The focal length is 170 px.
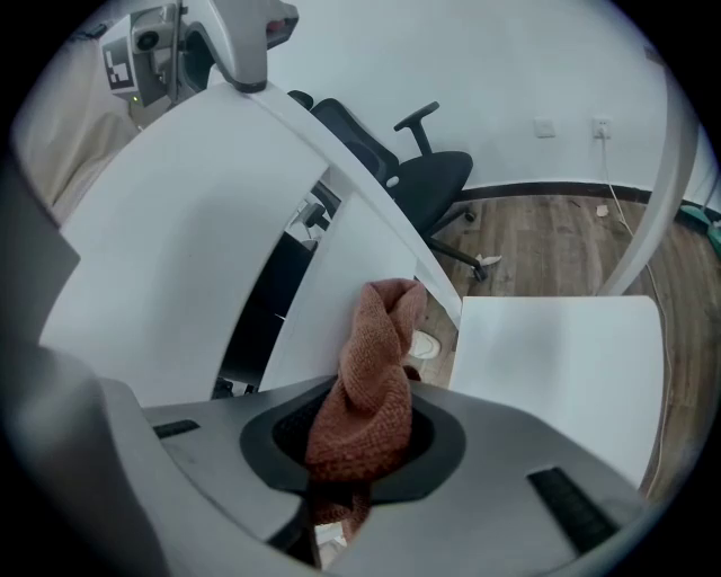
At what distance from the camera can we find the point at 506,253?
64.3 centimetres

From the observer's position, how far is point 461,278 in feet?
2.46

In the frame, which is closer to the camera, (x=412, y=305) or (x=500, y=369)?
(x=412, y=305)

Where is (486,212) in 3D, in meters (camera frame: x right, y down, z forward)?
(0.722, -0.432, 0.790)

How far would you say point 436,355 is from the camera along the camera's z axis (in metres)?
0.67

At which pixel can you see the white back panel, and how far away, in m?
[224,260], 0.068 m

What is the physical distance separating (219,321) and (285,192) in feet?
0.26

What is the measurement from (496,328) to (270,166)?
1.193 feet

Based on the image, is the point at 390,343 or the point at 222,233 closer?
the point at 222,233

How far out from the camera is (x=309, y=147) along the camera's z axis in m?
0.10

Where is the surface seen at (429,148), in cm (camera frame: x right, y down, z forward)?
(29.8, -59.6, 57.0)

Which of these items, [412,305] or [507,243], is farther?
[507,243]

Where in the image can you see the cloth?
(371,371)

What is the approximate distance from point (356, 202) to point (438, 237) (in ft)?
3.10

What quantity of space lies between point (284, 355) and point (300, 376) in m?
0.02

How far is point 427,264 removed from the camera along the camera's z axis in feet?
0.65

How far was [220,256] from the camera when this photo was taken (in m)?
0.07

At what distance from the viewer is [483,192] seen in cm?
79.1

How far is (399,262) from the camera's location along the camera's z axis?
16.0cm
